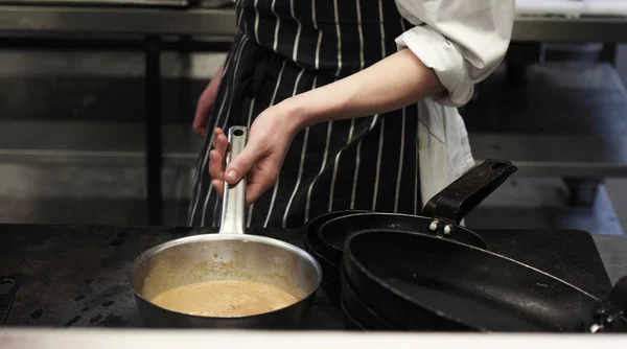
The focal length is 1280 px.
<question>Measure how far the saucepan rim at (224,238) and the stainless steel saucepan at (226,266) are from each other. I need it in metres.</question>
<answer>approx. 0.03 meters</answer>
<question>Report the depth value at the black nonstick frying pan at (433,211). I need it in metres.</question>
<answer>approx. 1.59 meters</answer>
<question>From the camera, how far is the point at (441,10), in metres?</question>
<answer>approx. 1.70 meters</answer>
